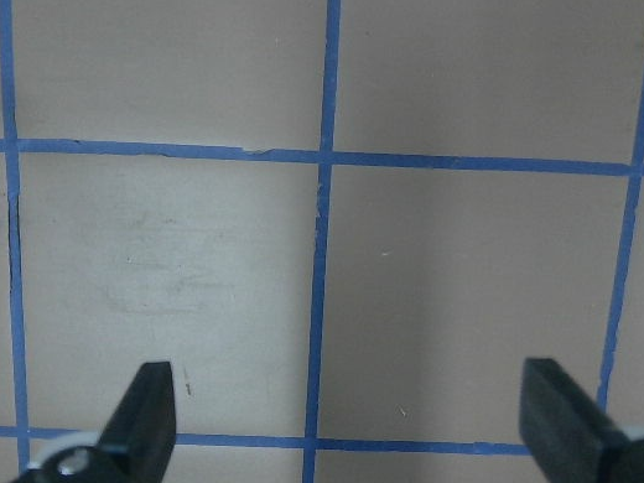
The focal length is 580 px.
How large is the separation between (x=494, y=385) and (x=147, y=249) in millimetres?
300

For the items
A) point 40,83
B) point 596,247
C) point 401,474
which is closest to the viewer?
point 40,83

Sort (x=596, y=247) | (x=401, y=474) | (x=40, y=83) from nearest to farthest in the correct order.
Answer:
(x=40, y=83) < (x=596, y=247) < (x=401, y=474)

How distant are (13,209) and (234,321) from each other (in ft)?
0.627

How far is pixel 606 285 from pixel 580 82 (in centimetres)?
16.0

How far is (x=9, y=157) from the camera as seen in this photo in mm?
431

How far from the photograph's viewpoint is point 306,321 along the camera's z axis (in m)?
0.464

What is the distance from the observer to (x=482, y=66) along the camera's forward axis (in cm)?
43.2

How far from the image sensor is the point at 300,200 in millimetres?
445

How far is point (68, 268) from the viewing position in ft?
1.471

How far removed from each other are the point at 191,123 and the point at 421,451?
326 mm

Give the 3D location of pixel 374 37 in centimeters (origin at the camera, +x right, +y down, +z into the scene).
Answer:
(3.9, -15.0, 42.5)

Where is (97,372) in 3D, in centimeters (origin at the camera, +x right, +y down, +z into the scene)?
(-18.2, 10.6, 46.5)

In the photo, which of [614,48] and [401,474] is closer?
[614,48]

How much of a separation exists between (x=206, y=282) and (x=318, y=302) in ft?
0.296

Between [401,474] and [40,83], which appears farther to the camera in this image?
[401,474]

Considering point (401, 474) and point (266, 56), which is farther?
point (401, 474)

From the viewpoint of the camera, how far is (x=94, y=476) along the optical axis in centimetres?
9.5

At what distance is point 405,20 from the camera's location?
423mm

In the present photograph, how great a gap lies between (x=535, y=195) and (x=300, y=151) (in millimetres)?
184

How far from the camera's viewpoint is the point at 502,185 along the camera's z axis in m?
0.449

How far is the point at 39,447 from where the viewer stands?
47.6 centimetres

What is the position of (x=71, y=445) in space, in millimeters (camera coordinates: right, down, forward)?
(-208, 169, 476)
